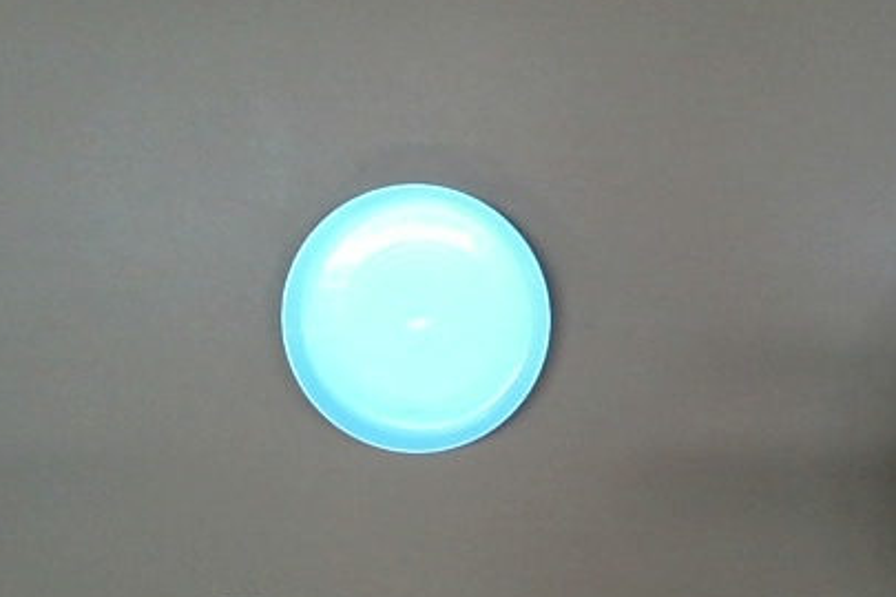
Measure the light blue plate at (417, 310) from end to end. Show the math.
Actual span ≈ 18.6 cm
Opposite edges: (415, 184), (415, 452)
Span in pixels = 452 - 184 = 268 px
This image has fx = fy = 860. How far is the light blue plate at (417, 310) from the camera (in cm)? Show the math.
Distance = focal length × actual span / span in pixels = 860 × 18.6 / 268 = 59.7 cm
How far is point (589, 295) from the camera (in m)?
0.608
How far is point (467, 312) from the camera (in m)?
0.604
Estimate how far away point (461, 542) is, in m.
0.618
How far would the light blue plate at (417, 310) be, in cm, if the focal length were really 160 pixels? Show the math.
Distance = focal length × actual span / span in pixels = 160 × 18.6 / 268 = 11.1 cm
